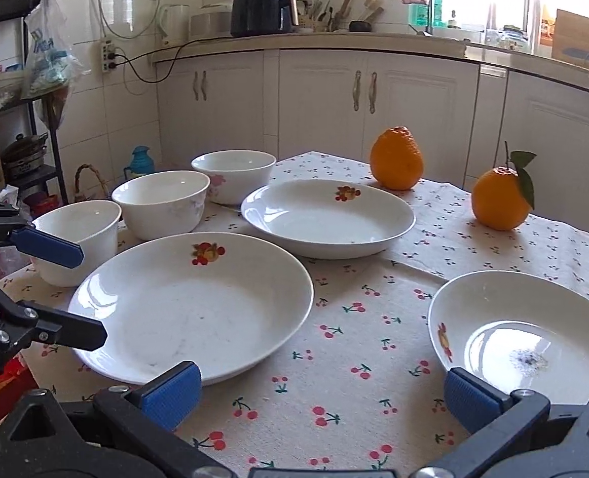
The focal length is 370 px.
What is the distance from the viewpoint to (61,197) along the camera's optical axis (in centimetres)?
133.7

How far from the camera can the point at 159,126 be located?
1960 millimetres

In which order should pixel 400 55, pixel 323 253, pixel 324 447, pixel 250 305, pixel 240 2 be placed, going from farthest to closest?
1. pixel 240 2
2. pixel 400 55
3. pixel 323 253
4. pixel 250 305
5. pixel 324 447

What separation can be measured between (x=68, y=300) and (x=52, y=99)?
1.277 metres

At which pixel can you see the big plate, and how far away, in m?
[192, 305], 0.290 m

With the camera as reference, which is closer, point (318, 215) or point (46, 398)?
point (46, 398)

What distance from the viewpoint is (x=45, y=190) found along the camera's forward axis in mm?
1500

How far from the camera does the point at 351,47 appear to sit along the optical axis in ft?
3.703

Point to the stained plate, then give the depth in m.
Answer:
(539, 343), 0.245 m

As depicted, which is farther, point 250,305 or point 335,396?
point 250,305

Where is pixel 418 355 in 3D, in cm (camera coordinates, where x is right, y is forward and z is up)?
(8.8, 24.8, -8.2)

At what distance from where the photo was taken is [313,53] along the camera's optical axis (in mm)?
1258

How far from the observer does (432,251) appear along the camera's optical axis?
386mm

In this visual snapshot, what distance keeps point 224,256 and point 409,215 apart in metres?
0.197

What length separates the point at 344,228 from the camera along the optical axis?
429 mm

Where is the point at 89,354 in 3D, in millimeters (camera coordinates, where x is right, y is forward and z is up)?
(-132, 207, -69)

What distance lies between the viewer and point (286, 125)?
4.767 feet

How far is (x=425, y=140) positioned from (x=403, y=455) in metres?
1.118

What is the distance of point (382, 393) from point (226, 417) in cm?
9.7
